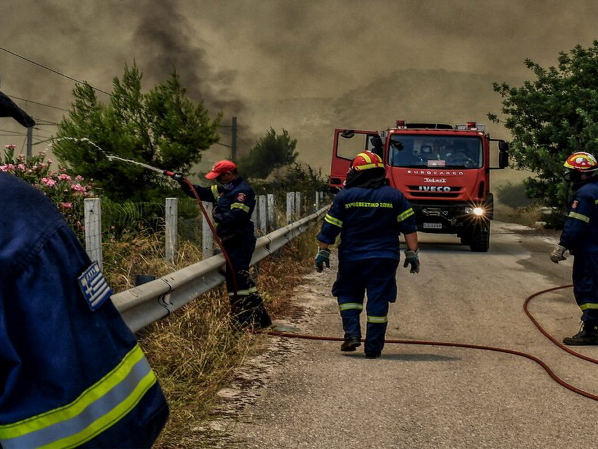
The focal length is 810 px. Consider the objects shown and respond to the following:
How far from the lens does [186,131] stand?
26.8 meters

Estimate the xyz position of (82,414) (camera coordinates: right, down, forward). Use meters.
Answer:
(-0.35, 0.31, 1.31)

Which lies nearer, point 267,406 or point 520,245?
point 267,406

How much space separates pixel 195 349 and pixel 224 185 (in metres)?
2.47

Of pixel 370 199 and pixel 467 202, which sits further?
pixel 467 202

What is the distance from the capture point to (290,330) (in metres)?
7.55

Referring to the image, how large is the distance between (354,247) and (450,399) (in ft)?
7.08

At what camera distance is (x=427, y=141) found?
1776 cm

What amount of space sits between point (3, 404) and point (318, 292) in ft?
29.5

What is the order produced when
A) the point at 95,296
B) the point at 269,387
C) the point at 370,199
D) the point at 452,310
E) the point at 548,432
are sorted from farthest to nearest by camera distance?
1. the point at 452,310
2. the point at 370,199
3. the point at 269,387
4. the point at 548,432
5. the point at 95,296

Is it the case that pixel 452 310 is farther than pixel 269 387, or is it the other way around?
pixel 452 310

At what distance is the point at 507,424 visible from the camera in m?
4.66

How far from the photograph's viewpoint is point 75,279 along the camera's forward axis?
4.39 ft

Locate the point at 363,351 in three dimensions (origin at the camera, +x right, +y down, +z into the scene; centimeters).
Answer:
(55, 108, 692)

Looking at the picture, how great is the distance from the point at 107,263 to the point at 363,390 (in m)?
3.45

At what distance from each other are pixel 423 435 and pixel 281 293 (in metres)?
5.25

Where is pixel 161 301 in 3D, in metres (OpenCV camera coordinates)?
(-0.90, 0.51, 5.28)

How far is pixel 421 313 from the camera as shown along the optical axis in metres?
8.73

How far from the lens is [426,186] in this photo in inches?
687

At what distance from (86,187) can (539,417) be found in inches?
261

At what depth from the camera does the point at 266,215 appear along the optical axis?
13.3 meters

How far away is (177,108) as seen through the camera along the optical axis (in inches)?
1056

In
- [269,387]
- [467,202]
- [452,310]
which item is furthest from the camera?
[467,202]
